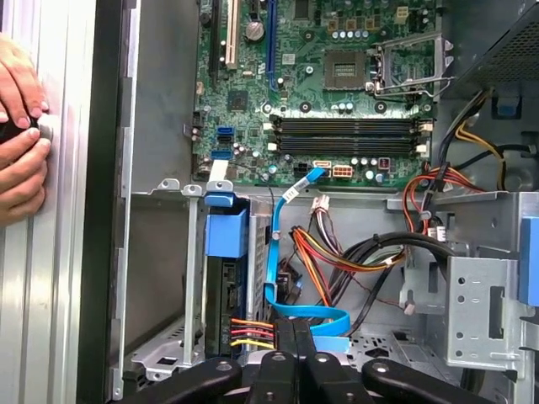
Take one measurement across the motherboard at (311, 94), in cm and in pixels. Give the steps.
Real size ≈ 23.8 cm
Edges: (196, 94), (433, 94)
Size in the image = 433 - 196 = 237 px
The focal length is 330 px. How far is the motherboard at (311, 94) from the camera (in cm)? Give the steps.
Distance from the camera = focal length · real size / size in the image = 330 · 23.8 / 237 = 33.1 cm
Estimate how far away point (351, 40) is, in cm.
33.8
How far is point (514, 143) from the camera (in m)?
0.32
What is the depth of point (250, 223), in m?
0.22
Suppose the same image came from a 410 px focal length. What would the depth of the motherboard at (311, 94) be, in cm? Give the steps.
Distance from the camera = focal length · real size / size in the image = 410 · 23.8 / 237 = 41.2 cm
